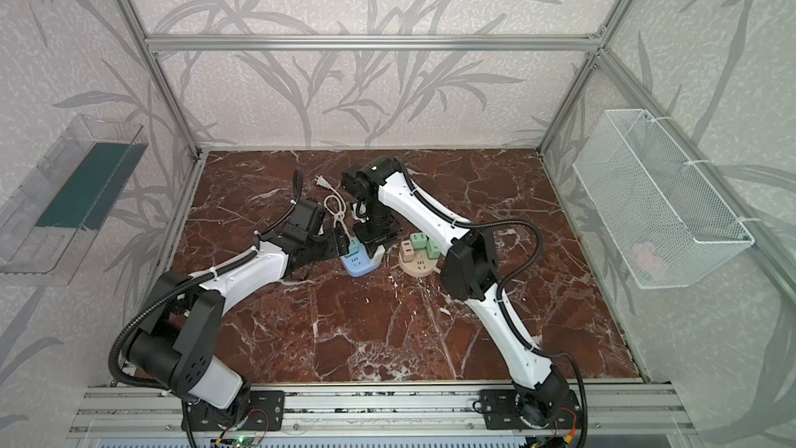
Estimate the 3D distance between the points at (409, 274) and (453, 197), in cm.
30.2
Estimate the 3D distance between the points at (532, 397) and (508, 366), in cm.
6.1
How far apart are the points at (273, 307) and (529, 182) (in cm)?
85.0
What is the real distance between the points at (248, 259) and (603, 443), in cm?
76.7
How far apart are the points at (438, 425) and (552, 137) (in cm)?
93.5
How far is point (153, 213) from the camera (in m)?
1.048
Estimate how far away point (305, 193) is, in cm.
112.7
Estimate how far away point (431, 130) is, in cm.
123.7
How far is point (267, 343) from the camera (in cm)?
84.6
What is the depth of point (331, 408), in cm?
76.7
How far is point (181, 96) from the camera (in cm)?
111.3
